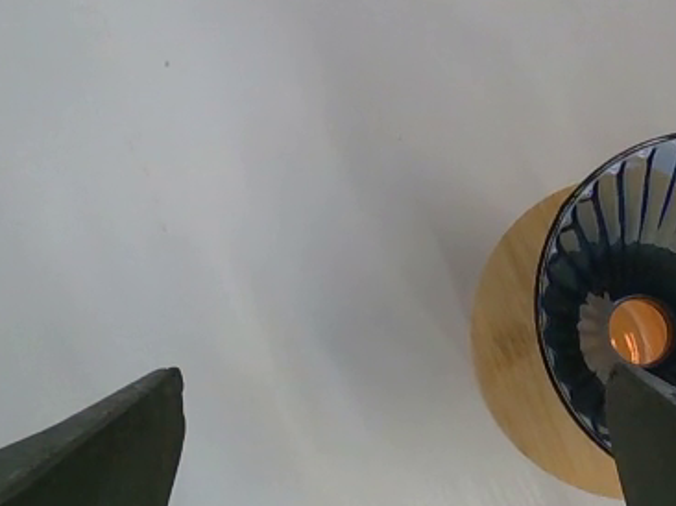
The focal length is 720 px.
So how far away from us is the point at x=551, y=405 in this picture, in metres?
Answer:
The depth is 0.254 metres.
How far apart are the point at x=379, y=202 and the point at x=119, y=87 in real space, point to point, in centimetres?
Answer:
~17.7 centimetres
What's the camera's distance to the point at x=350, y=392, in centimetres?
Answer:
About 40.5 centimetres.
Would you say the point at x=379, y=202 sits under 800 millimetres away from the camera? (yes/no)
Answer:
yes
